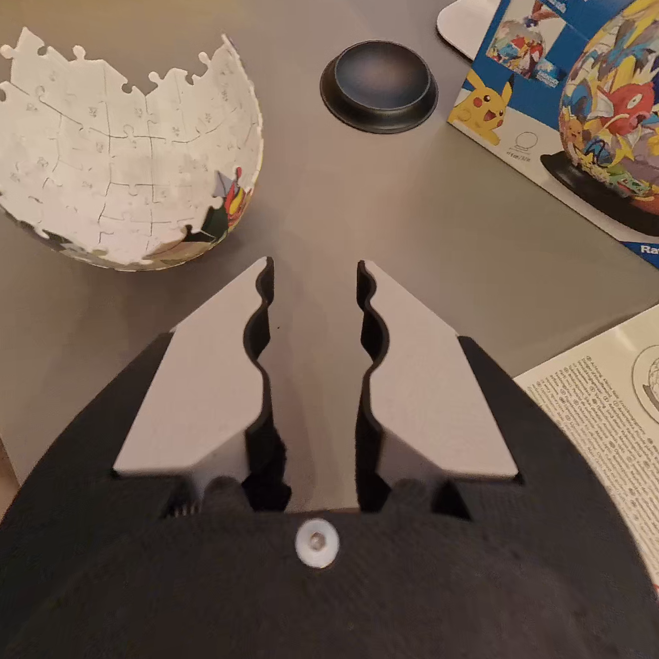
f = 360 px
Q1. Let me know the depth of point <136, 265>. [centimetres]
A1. 16.0cm

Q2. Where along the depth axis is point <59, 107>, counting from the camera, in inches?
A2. 7.2in

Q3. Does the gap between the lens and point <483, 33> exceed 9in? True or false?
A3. true

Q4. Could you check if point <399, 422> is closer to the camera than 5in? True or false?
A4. true

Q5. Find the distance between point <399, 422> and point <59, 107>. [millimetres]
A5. 245mm

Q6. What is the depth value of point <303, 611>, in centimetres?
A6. 4.7cm

